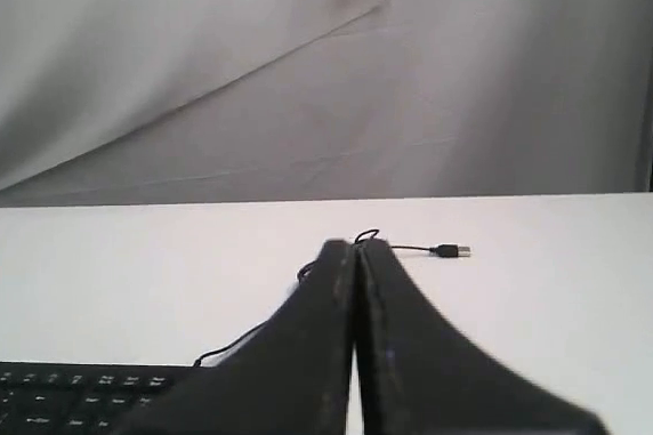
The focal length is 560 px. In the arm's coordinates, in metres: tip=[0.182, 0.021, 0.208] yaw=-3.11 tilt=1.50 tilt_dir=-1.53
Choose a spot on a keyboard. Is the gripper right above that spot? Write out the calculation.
Keyboard: at (48, 405)
Where the gripper would land: below the image
Gap right in the image ≈ -0.225 m
Gap up in the image ≈ 0.187 m
Image right, in the arm's axes = (cos(yaw), sin(yaw)) = (cos(-3.11), sin(-3.11)) = (-1.000, -0.032)
Image up, in the arm's axes = (-sin(yaw), cos(yaw)) = (0.032, -1.000)
Move = gap right * image right + gap up * image up = -0.225 * (-1.000, -0.032) + 0.187 * (0.032, -1.000) = (0.231, -0.180) m
New position = tip + move = (0.182, 0.021) + (0.231, -0.180) = (0.413, -0.159) m
Length of the move = sqrt(0.231^2 + (-0.180)^2) = 0.293 m
Lined up (within 0.02 m)? 0.293 >= 0.02, so no
